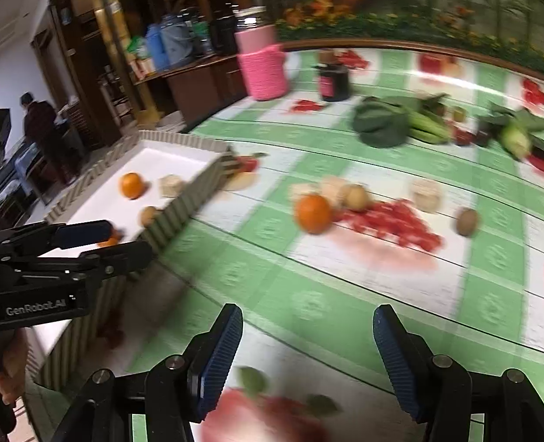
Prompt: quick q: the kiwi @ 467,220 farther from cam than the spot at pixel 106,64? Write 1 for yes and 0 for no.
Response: 0

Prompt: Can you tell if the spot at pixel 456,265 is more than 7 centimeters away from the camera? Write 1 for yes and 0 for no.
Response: 1

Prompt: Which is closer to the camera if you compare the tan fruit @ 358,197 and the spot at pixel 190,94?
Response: It looks like the tan fruit @ 358,197 is nearer.

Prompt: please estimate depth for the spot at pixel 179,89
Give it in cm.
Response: About 149.5 centimeters.

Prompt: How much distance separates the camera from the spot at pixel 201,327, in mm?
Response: It's 182 millimeters away.

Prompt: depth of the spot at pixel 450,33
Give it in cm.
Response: It's about 74.3 centimeters away.

